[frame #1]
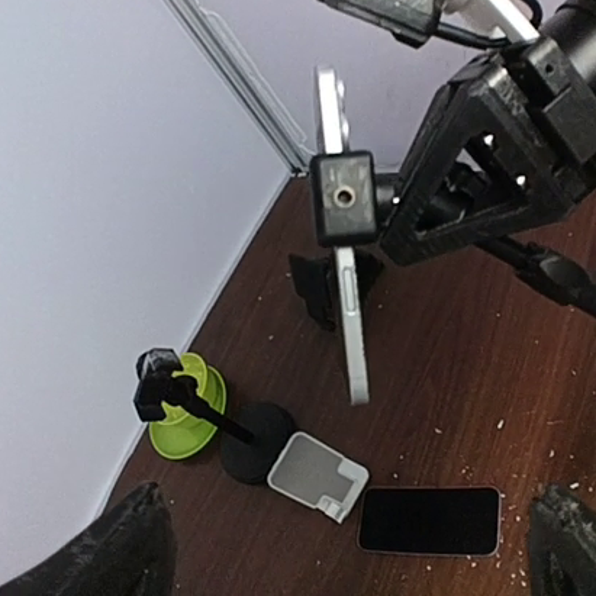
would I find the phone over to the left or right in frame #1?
right

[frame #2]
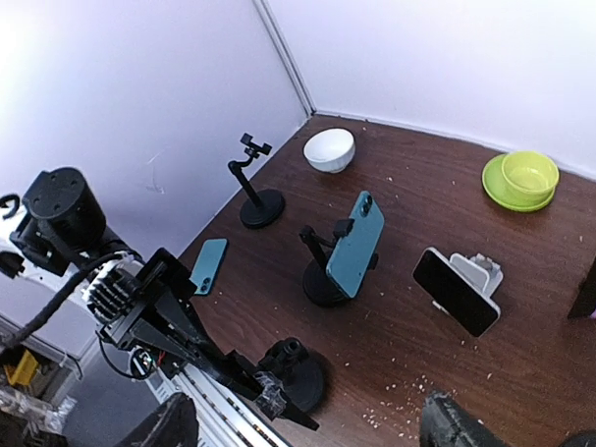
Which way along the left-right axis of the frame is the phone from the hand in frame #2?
right

